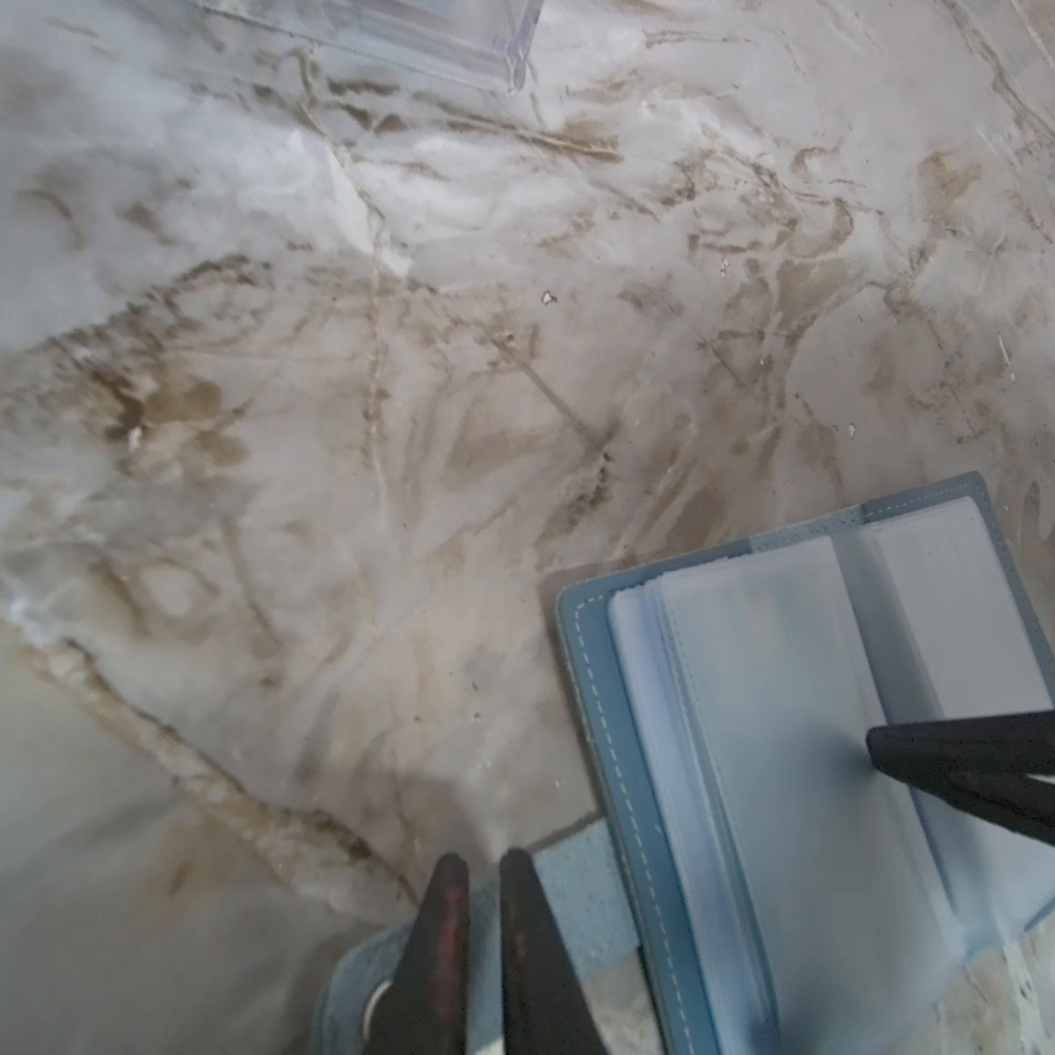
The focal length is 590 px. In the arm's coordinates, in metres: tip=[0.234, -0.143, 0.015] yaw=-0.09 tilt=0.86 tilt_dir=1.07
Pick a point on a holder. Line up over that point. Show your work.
Holder: pixel (589, 658)
Going straight down, the gripper lands at: (466, 875)
Offset right in the picture ≈ 0.024 m
Offset up in the picture ≈ 0.035 m
Picture right, in the arm's axes = (cos(yaw), sin(yaw)) = (cos(-0.09), sin(-0.09)) = (0.996, -0.090)
Picture up, in the arm's axes = (-sin(yaw), cos(yaw)) = (0.090, 0.996)
Move = offset right × picture right + offset up × picture up = 0.024 × (0.996, -0.090) + 0.035 × (0.090, 0.996) = (0.027, 0.033) m
Goal = tip + move = (0.234, -0.143) + (0.027, 0.033) = (0.261, -0.110) m
Distance to move = √(0.027² + 0.033²) = 0.043 m
Lined up before moving (within 0.02 m)? 0.043 ≥ 0.02, so no
